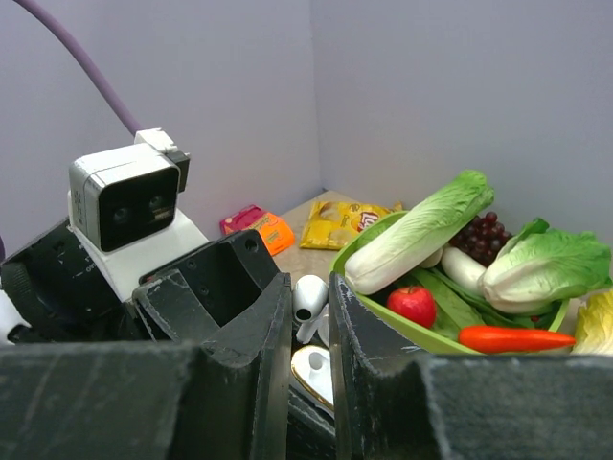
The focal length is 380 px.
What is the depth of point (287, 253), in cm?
83.8
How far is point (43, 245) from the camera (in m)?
0.211
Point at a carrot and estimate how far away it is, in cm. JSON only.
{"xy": [486, 339], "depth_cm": 51.0}
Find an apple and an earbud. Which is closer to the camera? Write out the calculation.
Apple: at (414, 302), depth: about 57.4 cm
Earbud: at (309, 291), depth: about 14.3 cm
Compare the depths: 14.3 < 57.4
Answer: earbud
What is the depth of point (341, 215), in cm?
89.1
